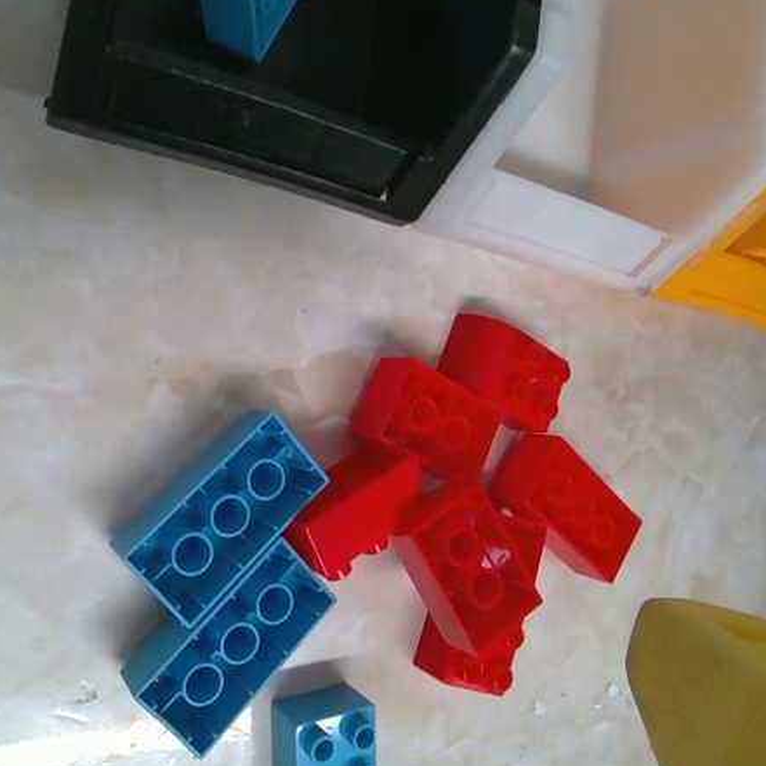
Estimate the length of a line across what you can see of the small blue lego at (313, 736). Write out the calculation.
Actual span: about 3.6 cm
Edges: (271, 736), (376, 736)
Apparent span = 376 - 271 = 105 px
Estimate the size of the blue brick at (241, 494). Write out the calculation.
Actual span: about 6.3 cm
Edges: (150, 586), (296, 440)
Apparent span = sqrt((296 - 150)^2 + (586 - 440)^2) = 206 px
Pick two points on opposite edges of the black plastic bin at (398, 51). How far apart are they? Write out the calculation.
Actual span: about 12.7 cm
Edges: (52, 88), (511, 88)
Apparent span = 511 - 52 = 459 px
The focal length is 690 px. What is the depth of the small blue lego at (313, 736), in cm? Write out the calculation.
Depth = focal length * actual span / apparent span = 690 * 3.6 / 105 = 23.7 cm
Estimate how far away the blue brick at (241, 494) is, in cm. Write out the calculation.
Depth = focal length * actual span / apparent span = 690 * 6.3 / 206 = 21.1 cm
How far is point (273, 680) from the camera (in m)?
0.241
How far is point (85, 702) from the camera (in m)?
0.213
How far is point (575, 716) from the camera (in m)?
0.308
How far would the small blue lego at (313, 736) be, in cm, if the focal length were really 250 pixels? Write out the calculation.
Depth = focal length * actual span / apparent span = 250 * 3.6 / 105 = 8.6 cm
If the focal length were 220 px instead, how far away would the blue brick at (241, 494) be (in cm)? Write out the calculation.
Depth = focal length * actual span / apparent span = 220 * 6.3 / 206 = 6.7 cm
